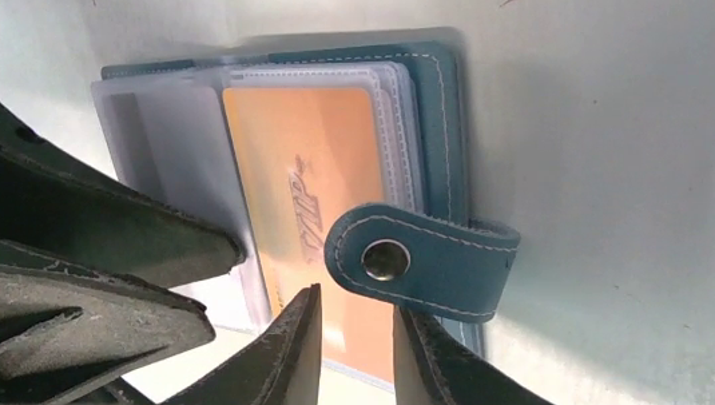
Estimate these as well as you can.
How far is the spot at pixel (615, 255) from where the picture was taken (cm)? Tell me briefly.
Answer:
Close to 11.7 cm.
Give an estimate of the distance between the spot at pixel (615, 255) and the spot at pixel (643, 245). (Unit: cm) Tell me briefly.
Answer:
0.6 cm or so.
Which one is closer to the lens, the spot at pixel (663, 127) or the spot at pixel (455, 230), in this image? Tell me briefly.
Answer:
Going with the spot at pixel (663, 127).
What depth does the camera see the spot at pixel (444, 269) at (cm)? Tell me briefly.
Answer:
Depth: 12.8 cm.
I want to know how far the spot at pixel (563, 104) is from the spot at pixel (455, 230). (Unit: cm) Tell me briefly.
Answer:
Straight line: 3.4 cm.
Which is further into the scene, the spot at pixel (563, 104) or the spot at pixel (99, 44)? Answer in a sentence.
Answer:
The spot at pixel (99, 44) is deeper.
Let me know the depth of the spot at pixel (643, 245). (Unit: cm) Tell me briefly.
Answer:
Approximately 11.2 cm.
